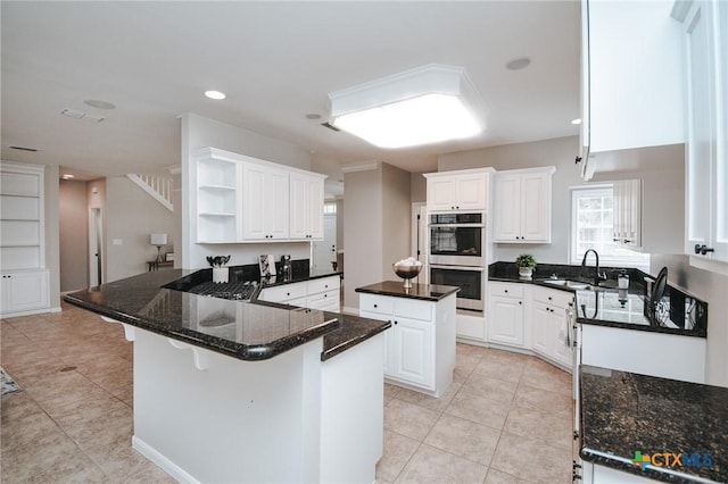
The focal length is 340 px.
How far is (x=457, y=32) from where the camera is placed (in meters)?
2.13

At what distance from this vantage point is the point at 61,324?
17.8ft

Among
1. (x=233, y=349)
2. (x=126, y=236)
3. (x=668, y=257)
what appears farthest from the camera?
(x=126, y=236)

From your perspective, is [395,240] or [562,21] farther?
[395,240]

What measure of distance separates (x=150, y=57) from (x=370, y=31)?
1613 mm

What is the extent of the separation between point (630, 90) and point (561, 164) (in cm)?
358

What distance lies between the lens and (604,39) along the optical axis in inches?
50.9

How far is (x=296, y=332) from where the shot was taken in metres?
1.21

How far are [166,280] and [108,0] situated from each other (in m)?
1.90

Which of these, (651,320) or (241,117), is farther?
(241,117)

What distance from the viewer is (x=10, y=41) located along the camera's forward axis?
2223 millimetres

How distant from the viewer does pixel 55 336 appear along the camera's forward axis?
15.7ft

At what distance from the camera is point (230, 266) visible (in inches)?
158

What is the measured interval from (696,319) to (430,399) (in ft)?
6.38

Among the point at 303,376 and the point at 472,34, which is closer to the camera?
the point at 303,376

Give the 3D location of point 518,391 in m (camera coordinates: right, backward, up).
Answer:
(1.45, -3.15, -1.41)

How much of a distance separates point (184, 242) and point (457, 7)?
3237mm

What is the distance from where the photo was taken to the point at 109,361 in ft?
12.8

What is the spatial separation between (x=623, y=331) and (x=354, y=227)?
456 cm

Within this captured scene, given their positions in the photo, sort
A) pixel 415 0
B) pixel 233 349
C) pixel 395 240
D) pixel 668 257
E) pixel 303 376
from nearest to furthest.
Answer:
pixel 233 349
pixel 303 376
pixel 415 0
pixel 668 257
pixel 395 240

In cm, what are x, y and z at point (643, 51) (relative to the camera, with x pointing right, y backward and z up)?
(103, -123, 70)

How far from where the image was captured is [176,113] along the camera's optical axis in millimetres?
3518

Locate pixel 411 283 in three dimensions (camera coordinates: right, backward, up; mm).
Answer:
(473, -3363, -416)
